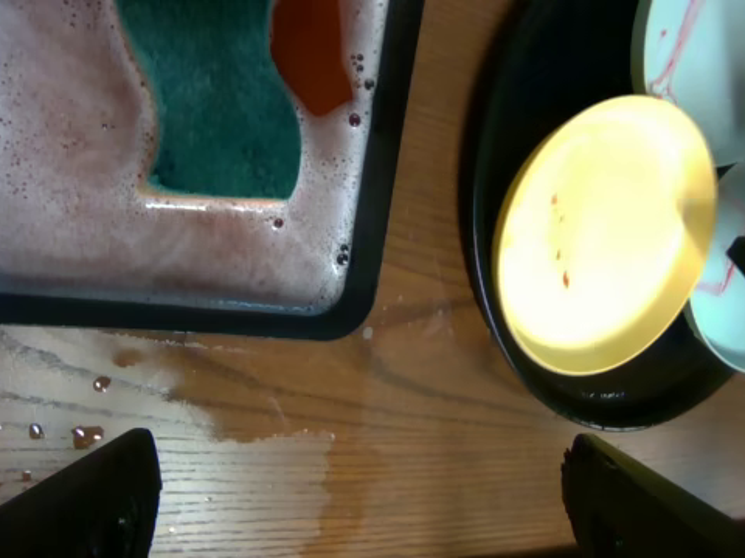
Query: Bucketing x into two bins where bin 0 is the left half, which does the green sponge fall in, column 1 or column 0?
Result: column 0
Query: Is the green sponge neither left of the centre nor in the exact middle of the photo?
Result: no
